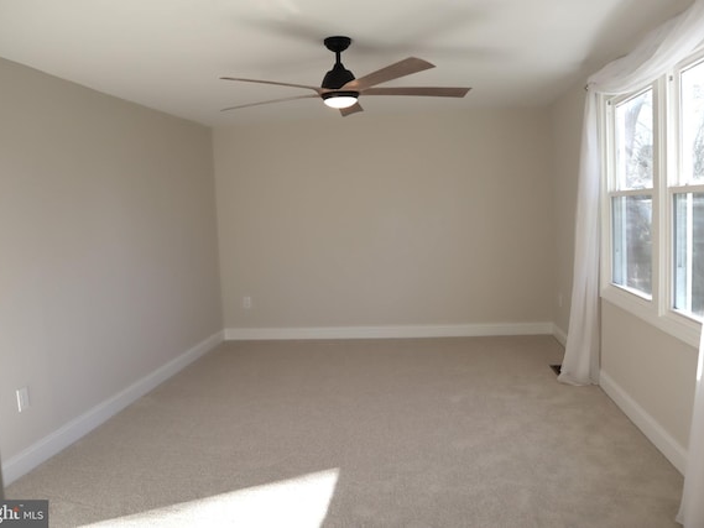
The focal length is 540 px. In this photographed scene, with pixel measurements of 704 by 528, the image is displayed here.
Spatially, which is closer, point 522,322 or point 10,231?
point 10,231

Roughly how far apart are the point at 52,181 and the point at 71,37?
945 millimetres

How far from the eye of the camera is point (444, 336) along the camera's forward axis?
5.48 m

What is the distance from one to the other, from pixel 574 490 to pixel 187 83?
10.9ft

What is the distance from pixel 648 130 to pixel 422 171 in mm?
2503

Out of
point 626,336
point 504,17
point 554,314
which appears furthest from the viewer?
point 554,314

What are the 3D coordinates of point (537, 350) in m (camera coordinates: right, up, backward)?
(1.66, -0.78, -4.83)

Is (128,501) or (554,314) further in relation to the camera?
(554,314)

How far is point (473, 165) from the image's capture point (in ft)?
17.5

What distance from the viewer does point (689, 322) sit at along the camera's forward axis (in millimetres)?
2577

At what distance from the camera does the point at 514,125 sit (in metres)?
5.25

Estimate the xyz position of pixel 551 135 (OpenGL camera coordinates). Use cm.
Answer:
(192, 124, -520)

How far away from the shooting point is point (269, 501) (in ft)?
8.38

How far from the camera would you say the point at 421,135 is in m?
5.36

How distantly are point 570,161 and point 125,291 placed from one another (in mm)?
3707

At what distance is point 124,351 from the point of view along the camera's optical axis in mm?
3947

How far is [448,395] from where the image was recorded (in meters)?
3.83

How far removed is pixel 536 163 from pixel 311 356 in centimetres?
286

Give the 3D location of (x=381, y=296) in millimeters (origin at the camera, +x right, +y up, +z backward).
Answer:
(307, -332, -5579)

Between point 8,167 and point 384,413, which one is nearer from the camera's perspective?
point 8,167

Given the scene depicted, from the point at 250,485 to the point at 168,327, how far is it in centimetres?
224

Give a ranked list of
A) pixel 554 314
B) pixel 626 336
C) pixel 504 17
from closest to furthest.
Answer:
1. pixel 504 17
2. pixel 626 336
3. pixel 554 314

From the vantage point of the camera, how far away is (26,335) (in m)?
3.01
